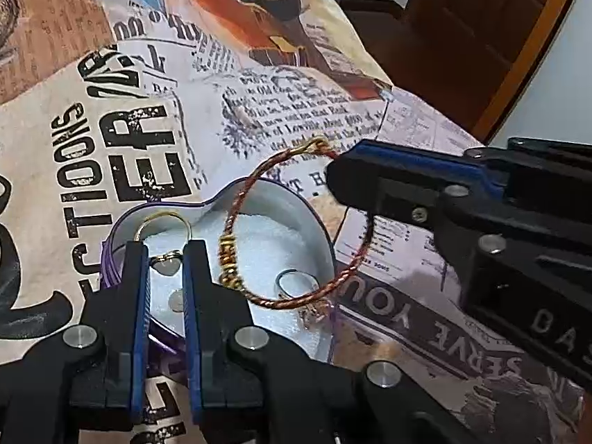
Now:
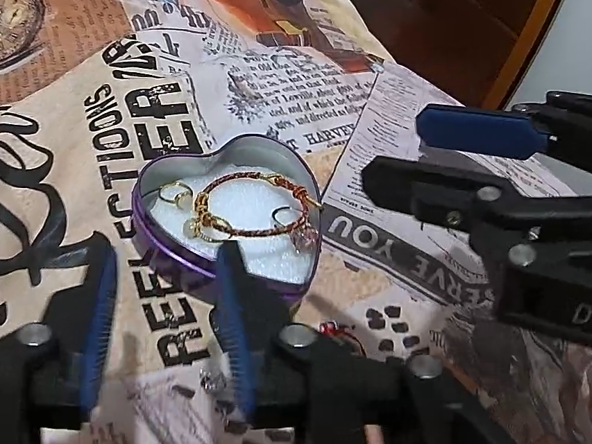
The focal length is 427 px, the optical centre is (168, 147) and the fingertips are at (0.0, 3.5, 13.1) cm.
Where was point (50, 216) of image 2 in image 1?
[1, 267]
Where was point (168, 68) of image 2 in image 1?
[152, 86]
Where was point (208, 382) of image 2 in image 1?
out of view
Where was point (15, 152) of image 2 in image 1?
out of view
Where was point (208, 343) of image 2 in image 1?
[193, 439]
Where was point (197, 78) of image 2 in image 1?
[185, 99]
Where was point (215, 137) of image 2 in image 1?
[206, 175]
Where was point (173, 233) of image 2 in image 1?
[155, 305]
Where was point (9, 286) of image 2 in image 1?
out of view
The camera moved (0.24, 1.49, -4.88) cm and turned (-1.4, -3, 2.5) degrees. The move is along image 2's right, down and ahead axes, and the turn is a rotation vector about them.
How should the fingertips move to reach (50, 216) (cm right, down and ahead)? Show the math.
Same point in image 1: (1, 267)
Lens distortion: too large to triangulate
Estimated depth ≈ 22.7 cm
Right of the camera ≈ -6.5 cm
Down from the camera ≈ 3.8 cm
From the fingertips = (right, down, depth) - fingertips = (-6.5, 3.8, 22.7) - (0.0, 3.5, 13.1) = (-6.5, 0.3, 9.6) cm
Between the fingers? no
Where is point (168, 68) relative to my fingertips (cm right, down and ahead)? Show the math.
Same point in image 1: (152, 86)
Lens distortion: small
Corrected for the turn = (152, 86) rotated by (1.4, 3, -2.5) degrees = (171, 76)
Parallax in y = 76 - 68 = 8 px, too small to triangulate
Estimated depth ≈ 35.9 cm
Right of the camera ≈ 0.0 cm
Down from the camera ≈ -6.8 cm
From the fingertips = (right, down, depth) - fingertips = (0.0, -6.8, 35.9) - (0.0, 3.5, 13.1) = (0.0, -10.3, 22.8) cm
Between the fingers? no
